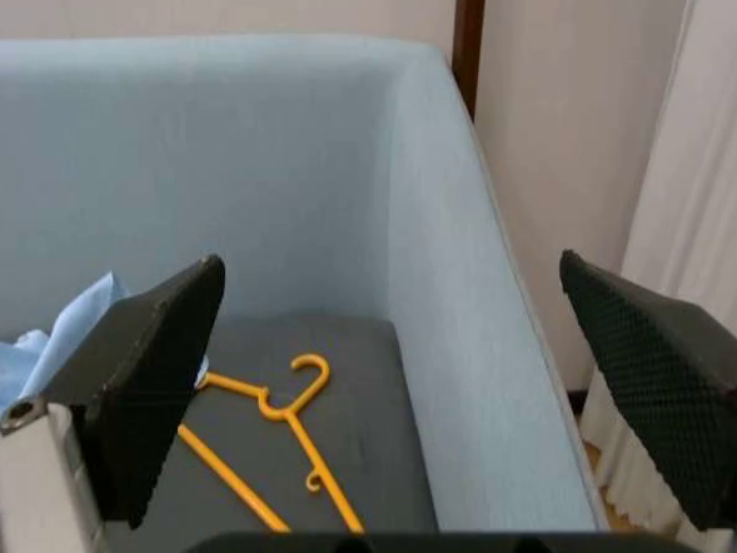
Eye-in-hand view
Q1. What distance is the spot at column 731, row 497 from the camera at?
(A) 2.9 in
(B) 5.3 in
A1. A

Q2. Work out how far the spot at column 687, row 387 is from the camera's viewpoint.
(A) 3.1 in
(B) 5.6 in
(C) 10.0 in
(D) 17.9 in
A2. A

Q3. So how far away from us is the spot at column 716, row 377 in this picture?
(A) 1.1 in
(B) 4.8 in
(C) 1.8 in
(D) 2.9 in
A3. D

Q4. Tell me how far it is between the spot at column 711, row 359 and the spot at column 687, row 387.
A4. 0.2 in

